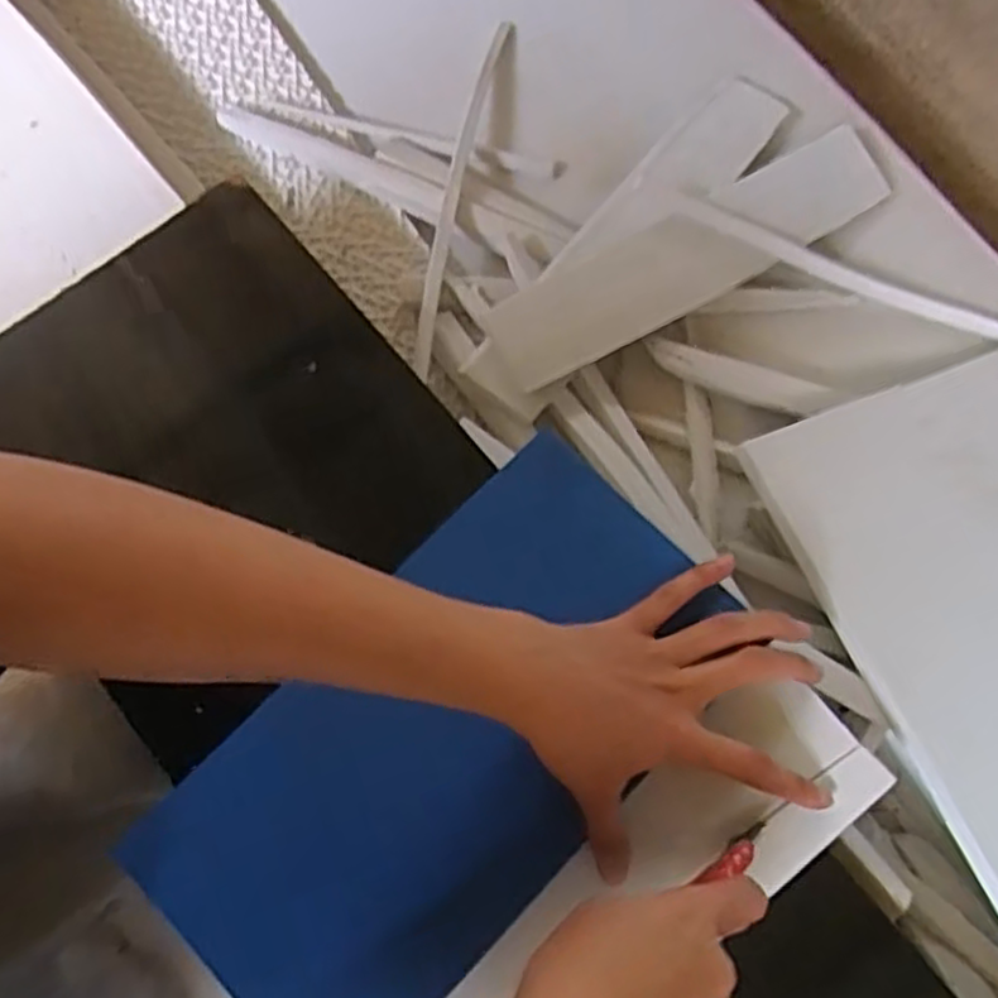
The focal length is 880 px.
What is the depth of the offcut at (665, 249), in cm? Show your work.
Edge pixels: (495, 362), (878, 170)
Actual size ≈ 26.0 cm
Size in pixels = √((878 - 495)² + (362 - 170)²) = 428 px
Distance from the camera = focal length × actual size / size in pixels = 880 × 26.0 / 428 = 53.5 cm
